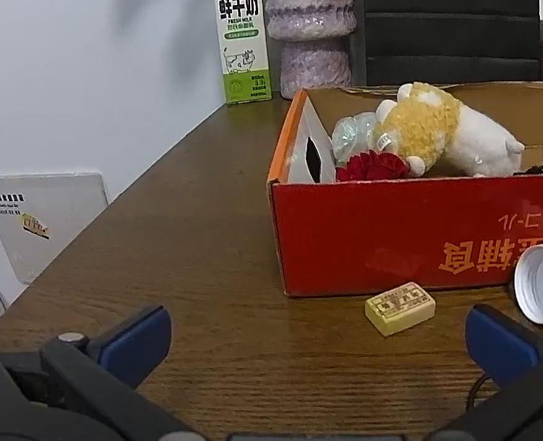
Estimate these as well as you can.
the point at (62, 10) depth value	0.818 metres
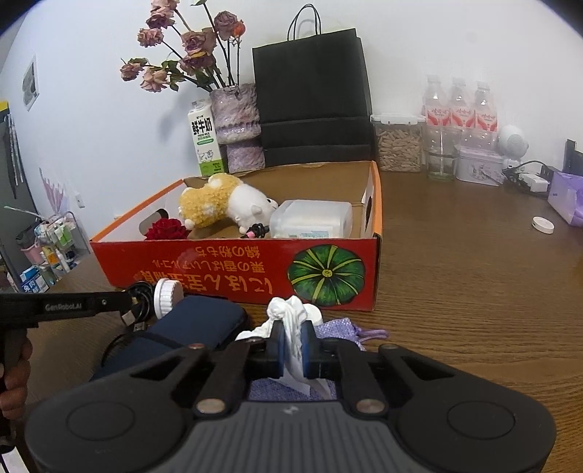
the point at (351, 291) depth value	0.210 metres
